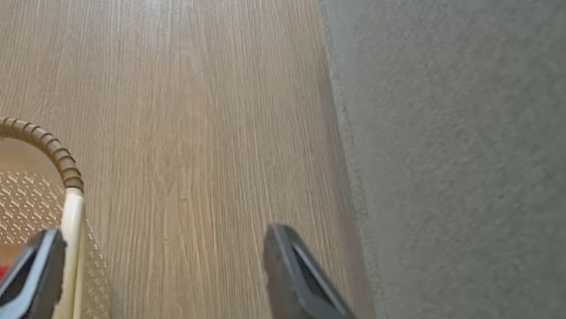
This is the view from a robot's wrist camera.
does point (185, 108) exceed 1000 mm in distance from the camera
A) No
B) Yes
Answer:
A
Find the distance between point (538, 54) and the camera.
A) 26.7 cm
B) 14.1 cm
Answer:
B
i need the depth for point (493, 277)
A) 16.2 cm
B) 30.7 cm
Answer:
A
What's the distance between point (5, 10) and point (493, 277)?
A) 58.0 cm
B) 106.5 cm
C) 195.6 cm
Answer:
A
